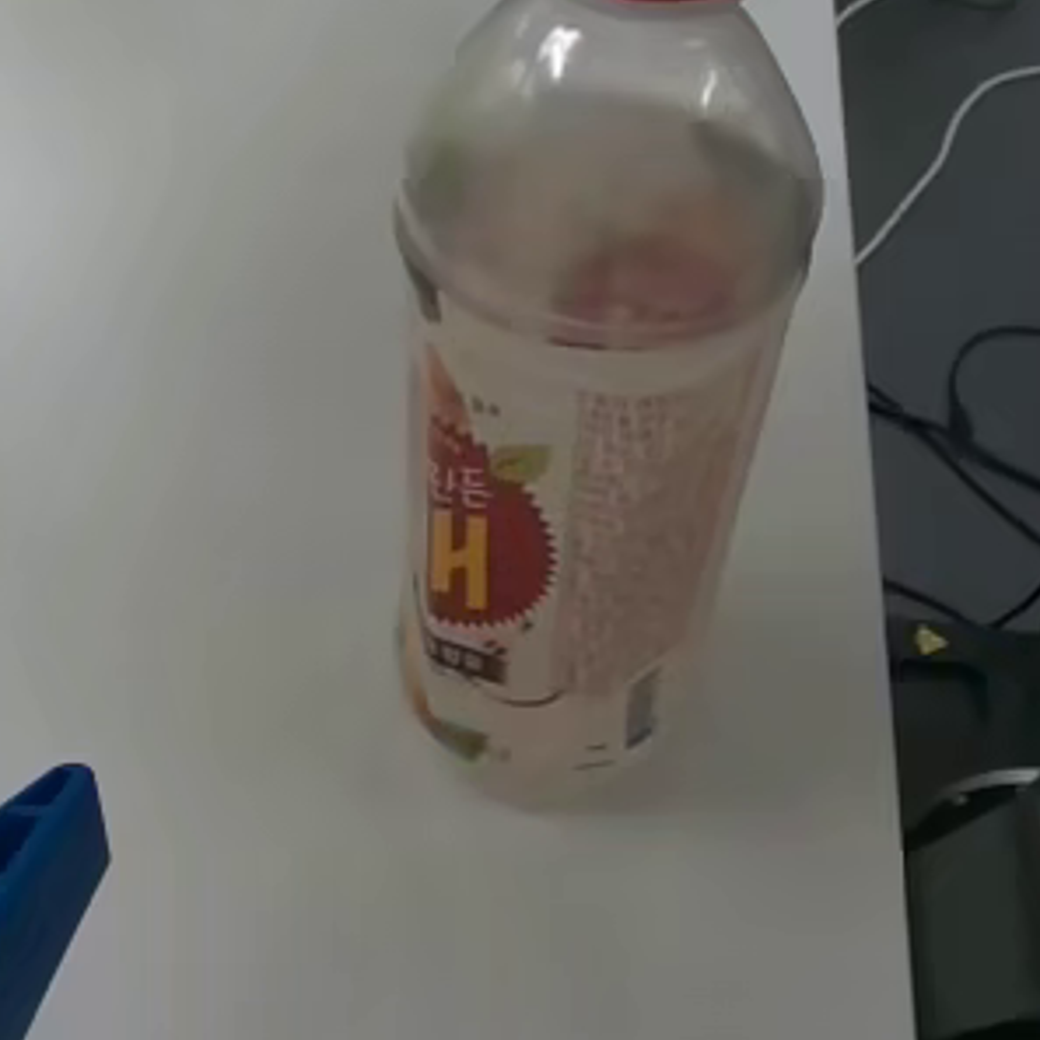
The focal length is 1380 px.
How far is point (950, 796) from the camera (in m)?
0.760
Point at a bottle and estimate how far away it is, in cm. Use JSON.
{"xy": [607, 236], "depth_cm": 19.4}
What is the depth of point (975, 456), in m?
1.427
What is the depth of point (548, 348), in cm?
20.5
